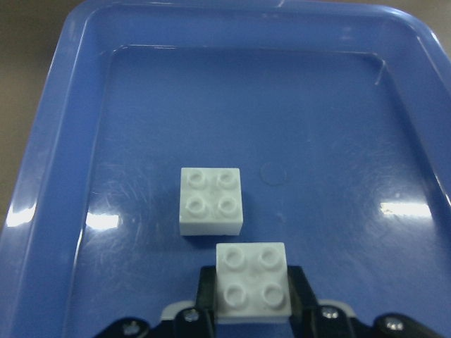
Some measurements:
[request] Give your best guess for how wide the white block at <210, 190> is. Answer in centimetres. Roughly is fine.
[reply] 3 cm.
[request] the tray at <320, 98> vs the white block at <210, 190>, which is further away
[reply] The tray.
